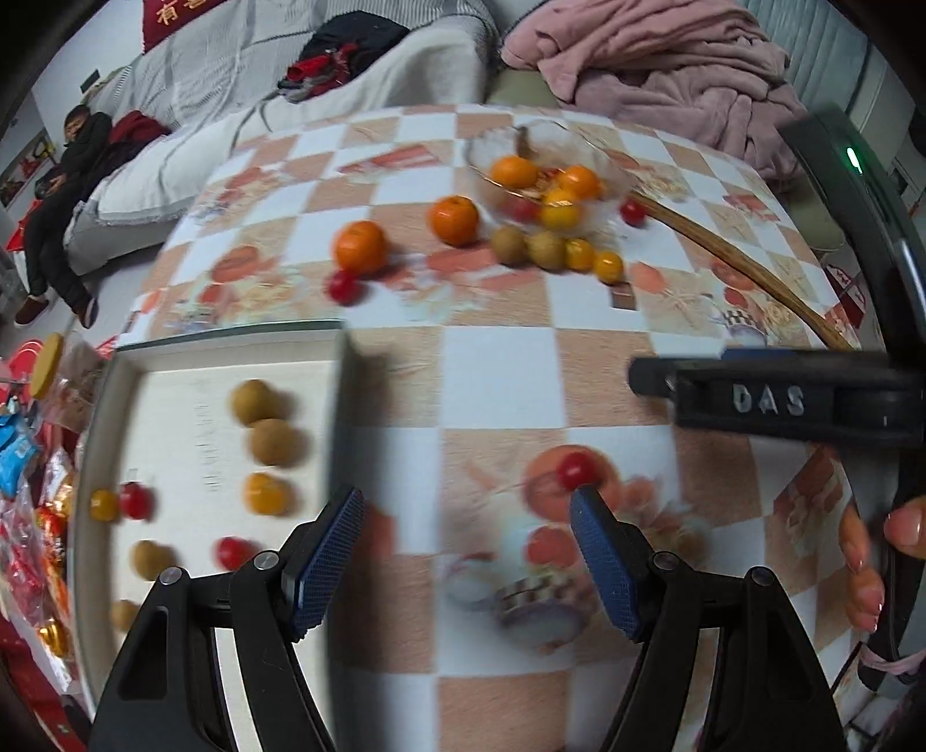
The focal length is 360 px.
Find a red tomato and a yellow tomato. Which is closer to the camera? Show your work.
Red tomato: at (577, 471), depth ≈ 15.9 cm
Yellow tomato: at (580, 254), depth ≈ 21.7 cm
Depths: 15.9 < 21.7
Closer: red tomato
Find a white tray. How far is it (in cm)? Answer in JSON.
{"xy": [165, 429], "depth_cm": 17.7}
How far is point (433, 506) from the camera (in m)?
0.17
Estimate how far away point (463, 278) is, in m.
0.23
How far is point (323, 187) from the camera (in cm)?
27.9
